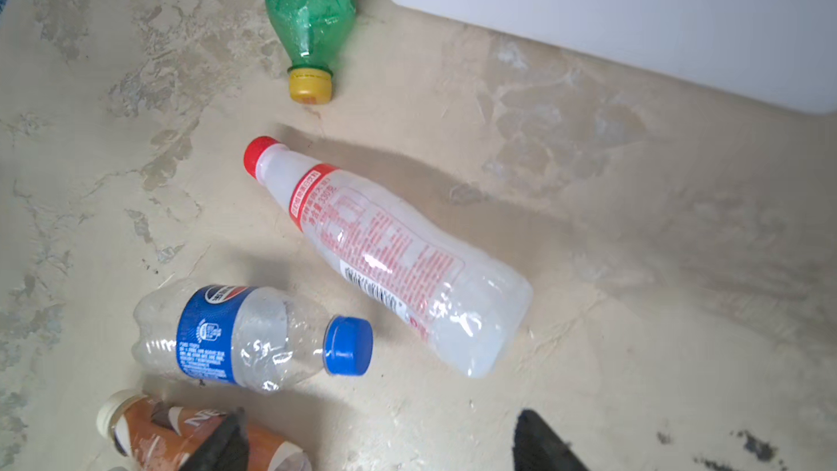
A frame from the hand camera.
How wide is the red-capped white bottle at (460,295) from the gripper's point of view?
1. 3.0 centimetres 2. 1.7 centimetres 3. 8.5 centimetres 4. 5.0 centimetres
4. 5.0 centimetres
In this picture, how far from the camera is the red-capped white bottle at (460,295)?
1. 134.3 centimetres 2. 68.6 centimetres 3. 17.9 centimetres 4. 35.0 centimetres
3. 17.9 centimetres
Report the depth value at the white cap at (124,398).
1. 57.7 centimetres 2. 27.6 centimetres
2. 27.6 centimetres
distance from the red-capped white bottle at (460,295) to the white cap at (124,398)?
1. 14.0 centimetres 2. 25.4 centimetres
2. 25.4 centimetres
